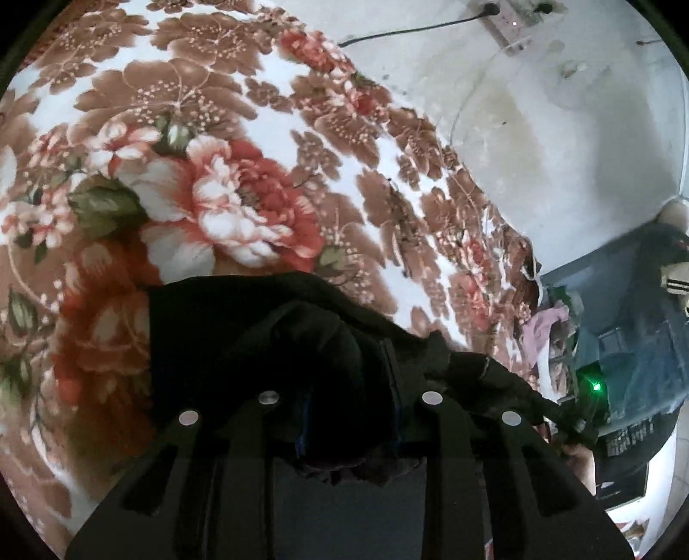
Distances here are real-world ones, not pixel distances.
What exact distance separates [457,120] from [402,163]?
0.954 feet

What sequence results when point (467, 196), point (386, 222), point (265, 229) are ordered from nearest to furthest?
1. point (265, 229)
2. point (386, 222)
3. point (467, 196)

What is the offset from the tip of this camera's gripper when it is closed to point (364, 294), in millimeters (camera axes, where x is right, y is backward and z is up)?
(17, -154, 24)

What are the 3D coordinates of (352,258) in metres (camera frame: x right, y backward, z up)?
(0.004, -0.290, 0.028)

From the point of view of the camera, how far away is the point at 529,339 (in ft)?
2.90

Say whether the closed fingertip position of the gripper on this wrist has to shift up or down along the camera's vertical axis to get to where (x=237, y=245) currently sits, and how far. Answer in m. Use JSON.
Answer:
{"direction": "up", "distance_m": 0.064}

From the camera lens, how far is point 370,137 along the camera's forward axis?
0.44m

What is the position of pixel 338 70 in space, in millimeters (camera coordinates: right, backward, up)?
(-22, -410, 437)

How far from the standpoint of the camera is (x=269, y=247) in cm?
21.3

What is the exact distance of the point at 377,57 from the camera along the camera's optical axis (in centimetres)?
45.7

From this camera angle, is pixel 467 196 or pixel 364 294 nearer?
pixel 364 294

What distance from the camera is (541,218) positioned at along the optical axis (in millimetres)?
840

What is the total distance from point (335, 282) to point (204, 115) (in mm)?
224

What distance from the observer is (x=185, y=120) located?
0.18 m

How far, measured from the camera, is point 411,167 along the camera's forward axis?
20.51 inches

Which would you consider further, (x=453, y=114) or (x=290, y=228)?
(x=453, y=114)

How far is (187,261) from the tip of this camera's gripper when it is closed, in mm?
124

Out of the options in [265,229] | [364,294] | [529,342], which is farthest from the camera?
[529,342]

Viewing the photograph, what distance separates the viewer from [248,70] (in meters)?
0.27

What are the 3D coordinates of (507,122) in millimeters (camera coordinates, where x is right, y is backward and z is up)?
(456, -555, 464)

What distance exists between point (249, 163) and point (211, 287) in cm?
14.3

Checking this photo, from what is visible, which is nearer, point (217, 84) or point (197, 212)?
point (197, 212)

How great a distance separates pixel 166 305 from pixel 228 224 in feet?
0.28

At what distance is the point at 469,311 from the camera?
0.52 m

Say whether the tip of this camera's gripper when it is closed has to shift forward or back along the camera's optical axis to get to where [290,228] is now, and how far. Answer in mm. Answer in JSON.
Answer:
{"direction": "forward", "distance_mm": 107}

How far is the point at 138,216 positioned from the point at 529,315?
4.031ft

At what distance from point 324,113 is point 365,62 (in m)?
0.29
